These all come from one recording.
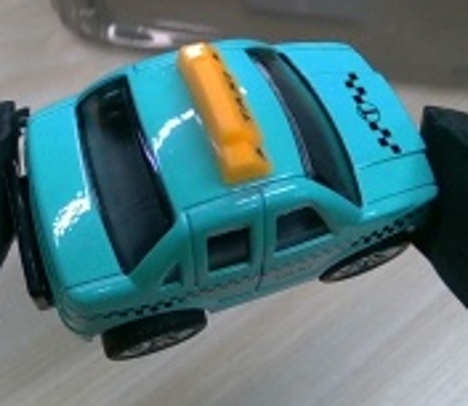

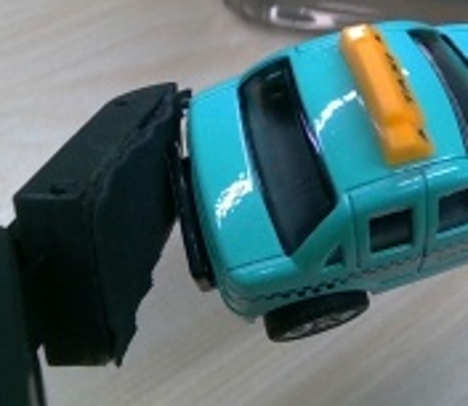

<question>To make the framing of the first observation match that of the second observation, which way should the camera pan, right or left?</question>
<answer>left</answer>
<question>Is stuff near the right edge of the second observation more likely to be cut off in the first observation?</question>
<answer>no</answer>
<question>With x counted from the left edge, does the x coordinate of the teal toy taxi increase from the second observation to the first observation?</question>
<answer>no</answer>
